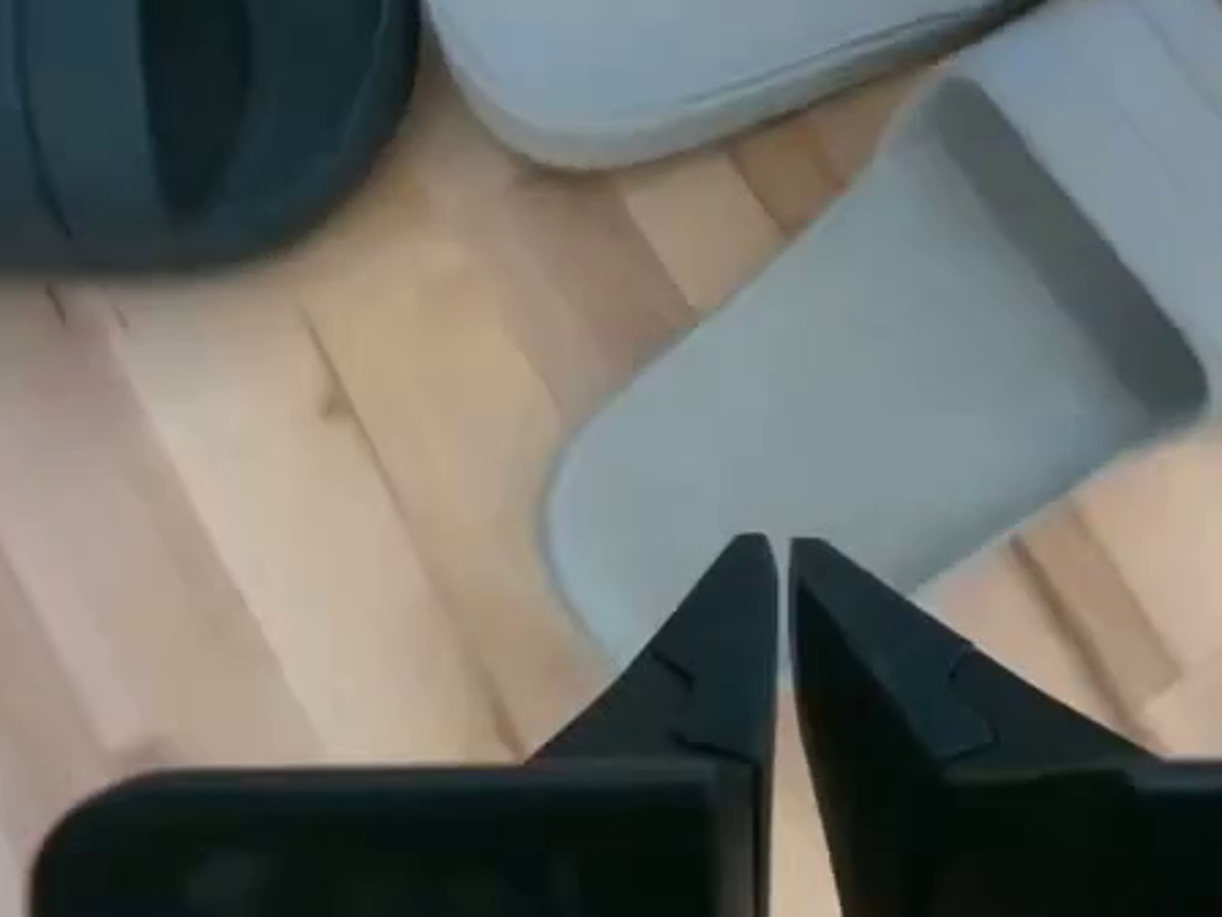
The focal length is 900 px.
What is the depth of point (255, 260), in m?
0.23
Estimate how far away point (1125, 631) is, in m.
0.23
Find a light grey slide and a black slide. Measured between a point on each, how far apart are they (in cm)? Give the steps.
Light grey slide: pixel (1081, 249), depth ≈ 22.5 cm
Black slide: pixel (129, 96), depth ≈ 19.1 cm
Offset across the image ≈ 22.0 cm
Depth offset = 22.5 − 19.1 = 3.4 cm
Straight-line distance = √(offset across the image² + depth offset²) = √(22.0² + 3.4²) = 22.3 cm
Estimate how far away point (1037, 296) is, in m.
0.23
